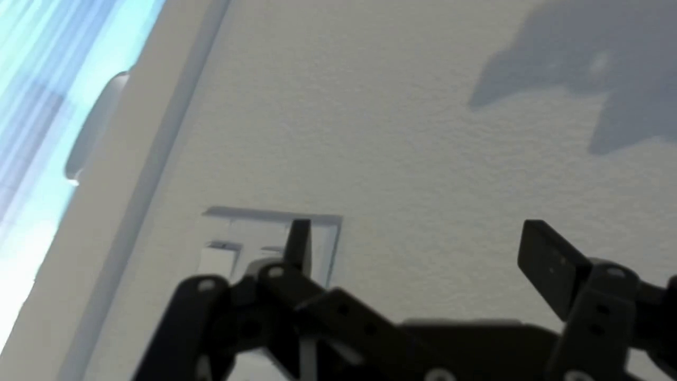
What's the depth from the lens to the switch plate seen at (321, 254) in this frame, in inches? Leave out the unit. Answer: 9.8
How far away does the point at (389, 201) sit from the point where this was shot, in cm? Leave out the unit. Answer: 25.0
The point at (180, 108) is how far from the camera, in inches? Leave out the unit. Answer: 14.0
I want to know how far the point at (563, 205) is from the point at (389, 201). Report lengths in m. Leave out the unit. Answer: 0.098
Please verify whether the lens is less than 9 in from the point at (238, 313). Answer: yes
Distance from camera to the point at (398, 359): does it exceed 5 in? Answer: no
